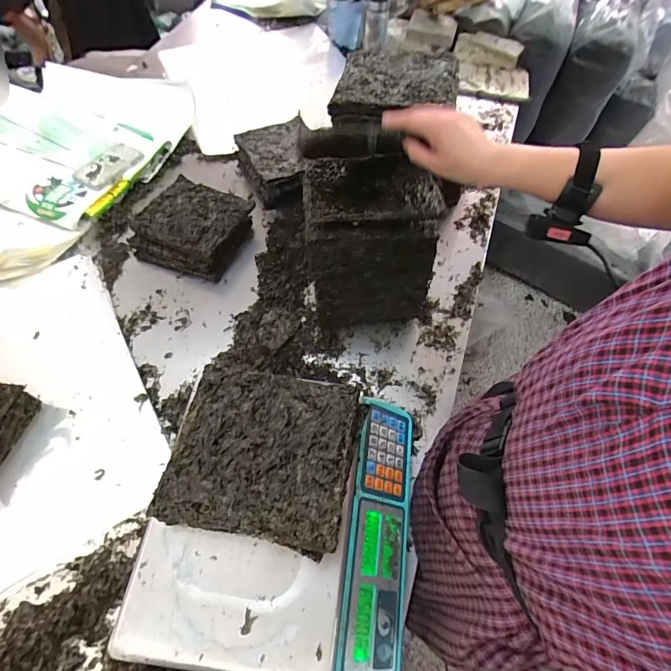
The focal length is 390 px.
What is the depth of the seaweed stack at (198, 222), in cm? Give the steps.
Endpoints: (135, 215), (237, 254)
True span ~ 23.5 cm
Span in pixels = sqrt((237 - 135)**2 + (254 - 215)**2) = 109 px
Depth = focal length * true span / span in pixels = 390 * 23.5 / 109 = 84.1 cm
